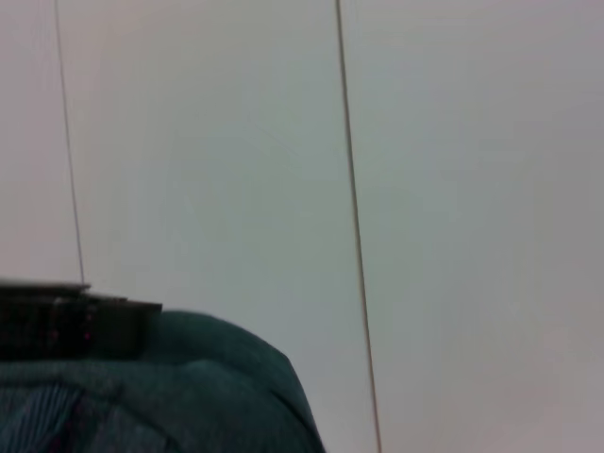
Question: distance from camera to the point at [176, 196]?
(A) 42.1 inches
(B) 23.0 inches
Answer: B

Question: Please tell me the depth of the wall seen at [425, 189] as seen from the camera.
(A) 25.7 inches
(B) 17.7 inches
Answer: B

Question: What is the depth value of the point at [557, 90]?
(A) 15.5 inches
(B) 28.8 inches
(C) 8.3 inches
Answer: A

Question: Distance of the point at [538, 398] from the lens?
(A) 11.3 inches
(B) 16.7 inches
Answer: B

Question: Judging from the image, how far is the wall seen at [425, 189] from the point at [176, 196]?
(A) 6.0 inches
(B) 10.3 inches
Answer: B

